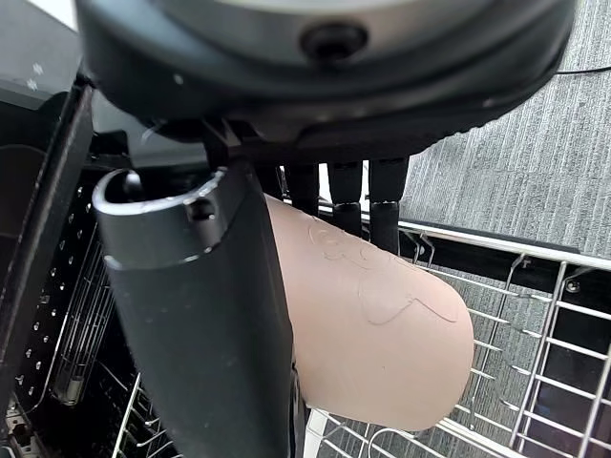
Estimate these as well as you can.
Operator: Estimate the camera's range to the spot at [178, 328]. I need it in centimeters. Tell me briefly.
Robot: It's about 5 cm away.
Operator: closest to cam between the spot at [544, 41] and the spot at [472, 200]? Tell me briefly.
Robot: That's the spot at [544, 41].
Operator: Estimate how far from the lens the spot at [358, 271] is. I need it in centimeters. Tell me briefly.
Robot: Maybe 11 cm.
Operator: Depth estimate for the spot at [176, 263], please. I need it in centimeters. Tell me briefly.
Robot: The camera is 5 cm from the spot at [176, 263].
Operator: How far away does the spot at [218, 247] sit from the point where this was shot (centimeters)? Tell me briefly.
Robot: That's 5 cm.
